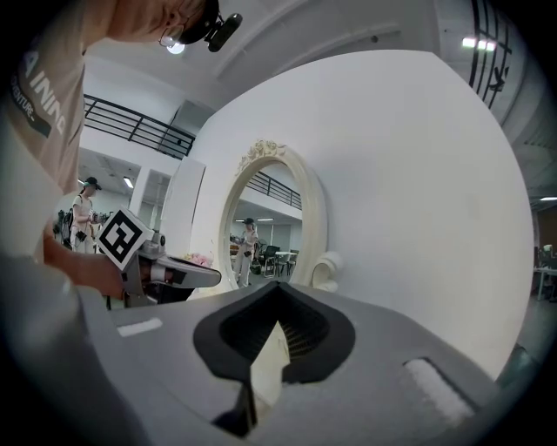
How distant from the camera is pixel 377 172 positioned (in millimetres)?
261

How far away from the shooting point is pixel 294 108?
49.0cm

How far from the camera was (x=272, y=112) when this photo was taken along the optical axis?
23.60 inches

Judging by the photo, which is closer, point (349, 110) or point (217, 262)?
point (349, 110)

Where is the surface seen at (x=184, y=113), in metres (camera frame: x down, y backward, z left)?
(-3.755, -3.291, 3.328)

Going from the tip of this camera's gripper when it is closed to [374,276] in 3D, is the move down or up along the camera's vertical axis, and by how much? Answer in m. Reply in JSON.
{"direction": "down", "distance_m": 0.073}

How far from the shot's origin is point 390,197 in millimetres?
238

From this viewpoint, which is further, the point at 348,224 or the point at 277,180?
the point at 277,180

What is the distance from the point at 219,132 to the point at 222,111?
80.6cm

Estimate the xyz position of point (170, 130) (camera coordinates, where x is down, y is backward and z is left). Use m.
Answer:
(-2.751, -2.885, 3.318)

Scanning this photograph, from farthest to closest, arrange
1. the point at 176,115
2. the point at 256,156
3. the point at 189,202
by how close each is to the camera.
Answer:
the point at 176,115 → the point at 189,202 → the point at 256,156

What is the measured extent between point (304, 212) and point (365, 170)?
18.8 cm

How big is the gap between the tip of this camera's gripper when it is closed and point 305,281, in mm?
207

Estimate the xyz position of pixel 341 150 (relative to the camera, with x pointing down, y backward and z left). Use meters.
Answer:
(-0.194, -0.322, -0.178)

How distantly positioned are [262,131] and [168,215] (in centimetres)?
109.4

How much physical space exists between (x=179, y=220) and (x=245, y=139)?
37.72 inches

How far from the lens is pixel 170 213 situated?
101.7 centimetres

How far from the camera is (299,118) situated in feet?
1.479

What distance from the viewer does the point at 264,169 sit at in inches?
21.66

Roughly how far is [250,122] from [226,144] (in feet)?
0.987

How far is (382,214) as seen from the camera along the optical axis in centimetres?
24.6

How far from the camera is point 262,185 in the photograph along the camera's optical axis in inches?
21.85

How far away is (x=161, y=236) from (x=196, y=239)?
3.243 feet

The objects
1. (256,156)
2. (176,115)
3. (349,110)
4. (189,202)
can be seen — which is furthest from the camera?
(176,115)

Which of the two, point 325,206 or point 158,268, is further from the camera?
point 325,206

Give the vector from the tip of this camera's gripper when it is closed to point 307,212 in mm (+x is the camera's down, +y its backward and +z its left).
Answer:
(-69, -205, -78)

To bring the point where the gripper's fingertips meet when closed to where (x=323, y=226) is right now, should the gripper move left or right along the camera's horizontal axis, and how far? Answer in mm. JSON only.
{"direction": "right", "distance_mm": 114}
